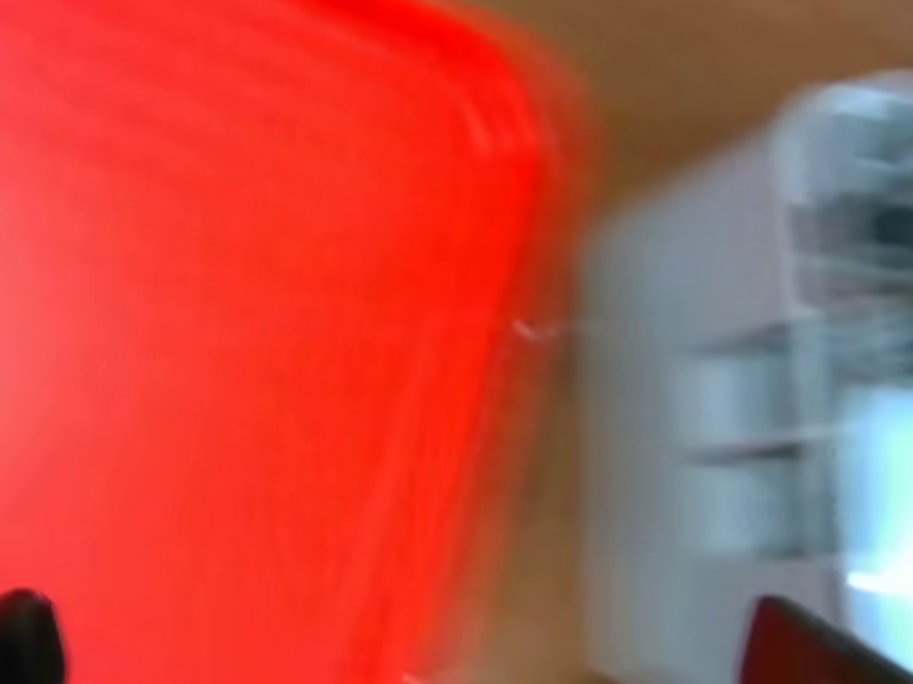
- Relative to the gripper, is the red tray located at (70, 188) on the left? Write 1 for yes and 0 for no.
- 1
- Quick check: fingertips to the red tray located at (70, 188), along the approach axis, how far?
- about 7.4 inches
